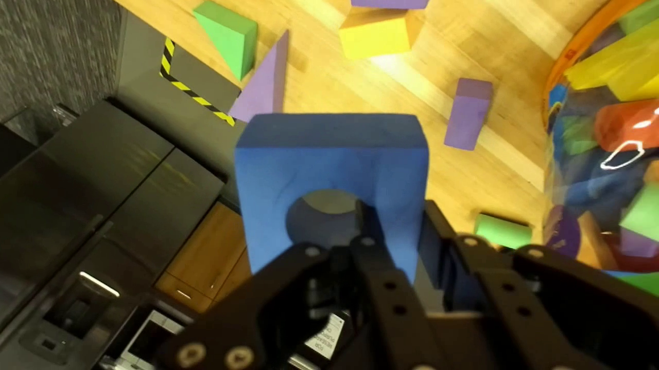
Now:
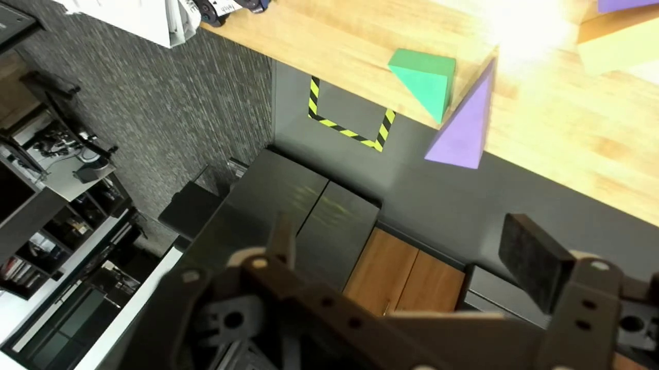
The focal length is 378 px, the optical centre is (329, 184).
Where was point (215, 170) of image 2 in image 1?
[37, 116]
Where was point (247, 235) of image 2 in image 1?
[64, 193]
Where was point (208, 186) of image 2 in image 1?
[24, 132]
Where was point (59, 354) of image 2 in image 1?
out of view
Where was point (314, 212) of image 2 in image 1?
[154, 179]
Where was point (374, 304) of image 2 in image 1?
[203, 276]
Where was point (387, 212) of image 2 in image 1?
[231, 187]
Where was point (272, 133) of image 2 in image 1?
[115, 85]
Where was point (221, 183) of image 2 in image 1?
[42, 131]
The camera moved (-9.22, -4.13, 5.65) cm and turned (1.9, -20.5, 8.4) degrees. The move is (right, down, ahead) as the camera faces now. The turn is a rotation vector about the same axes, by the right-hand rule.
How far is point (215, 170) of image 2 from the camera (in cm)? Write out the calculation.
In image 1: (37, 116)
Lens distortion: small
Without the rotation = (37, 116) rotated by (-1.9, 20.5, -8.4) degrees = (208, 166)
Disparity in x = 208 - 215 = -7 px, too small to triangulate
Estimated depth ~ 344.1 cm
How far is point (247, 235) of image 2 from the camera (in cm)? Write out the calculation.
In image 1: (64, 193)
Lens distortion: small
Without the rotation = (64, 193) rotated by (-1.9, 20.5, -8.4) degrees = (234, 227)
Disparity in x = 234 - 247 = -13 px
Pixels from centre = 234 - 329 = -95 px
Depth = (focal length * move right - pixels from centre * move ahead) / disparity = (378 * (-9.22) - (-95) * 5.65) / (-13) = (-3485.16 - (-536.75)) / (-13) = -2948.41 / (-13) = 226.8 cm
